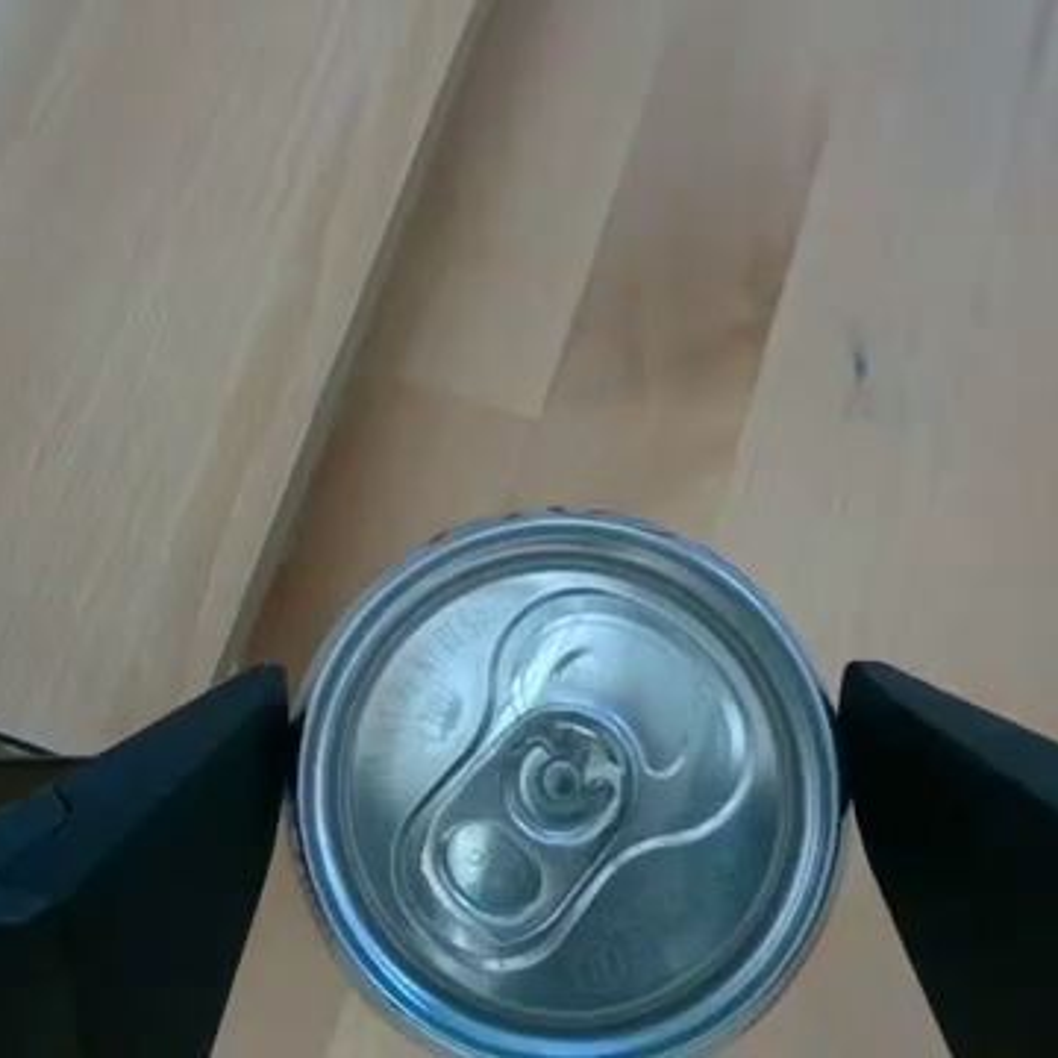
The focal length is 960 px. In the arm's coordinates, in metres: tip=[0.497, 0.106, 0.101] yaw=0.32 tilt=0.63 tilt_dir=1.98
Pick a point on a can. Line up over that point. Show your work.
Can: at (562, 780)
Going straight down, the gripper lands at: (549, 705)
Offset right in the picture ≈ 0.000 m
Offset up in the picture ≈ -0.009 m
Picture right, in the arm's axes = (cos(yaw), sin(yaw)) = (cos(0.32), sin(0.32)) = (0.949, 0.315)
Picture up, in the arm's axes = (-sin(yaw), cos(yaw)) = (-0.315, 0.949)
Move = offset right × picture right + offset up × picture up = 0.000 × (0.949, 0.315) + (-0.009) × (-0.315, 0.949) = (0.003, -0.009) m
Target = tip + move = (0.497, 0.106) + (0.003, -0.009) = (0.500, 0.097) m
Distance to move = √(0.003² + (-0.009)²) = 0.009 m
Lined up already (within 0.02 m)? 0.009 < 0.02, so yes
